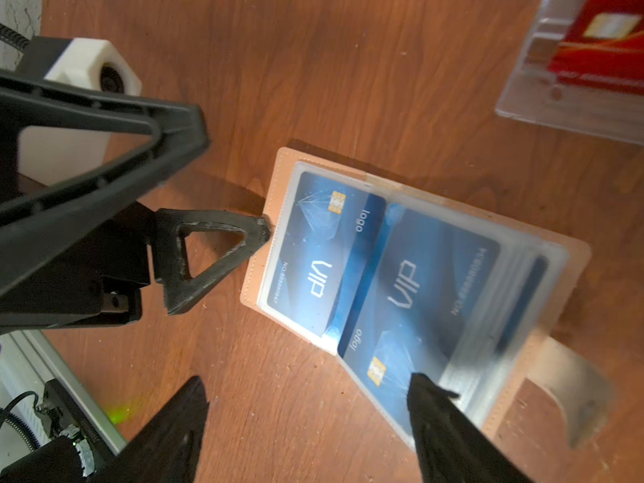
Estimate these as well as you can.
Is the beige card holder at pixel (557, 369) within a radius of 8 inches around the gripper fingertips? Yes
